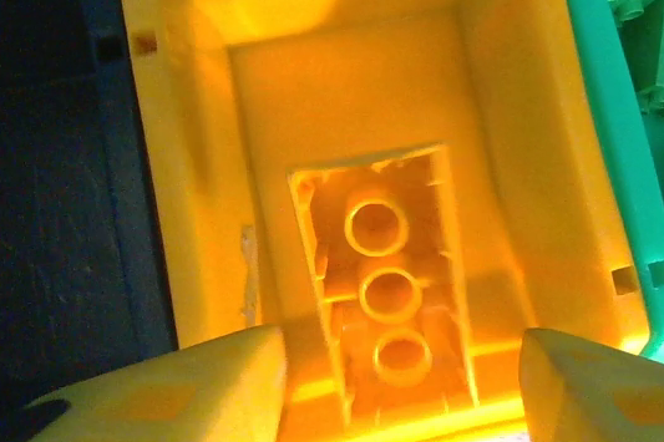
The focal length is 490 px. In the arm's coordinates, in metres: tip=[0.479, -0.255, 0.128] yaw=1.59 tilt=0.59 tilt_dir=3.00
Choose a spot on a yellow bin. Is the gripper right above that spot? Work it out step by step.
Yellow bin: at (368, 76)
Where the gripper would land: (376, 287)
Offset right in the image ≈ -0.004 m
Offset up in the image ≈ 0.089 m
Image right, in the arm's axes = (cos(yaw), sin(yaw)) = (cos(1.59), sin(1.59)) = (-0.019, 1.000)
Image up, in the arm's axes = (-sin(yaw), cos(yaw)) = (-1.000, -0.019)
Move = offset right × image right + offset up × image up = -0.004 × (-0.019, 1.000) + 0.089 × (-1.000, -0.019) = (-0.089, -0.006) m
Target = tip + move = (0.479, -0.255) + (-0.089, -0.006) = (0.390, -0.261) m
Distance to move = √((-0.089)² + (-0.006)²) = 0.089 m
Lined up (within 0.02 m)? 0.089 ≥ 0.02, so no
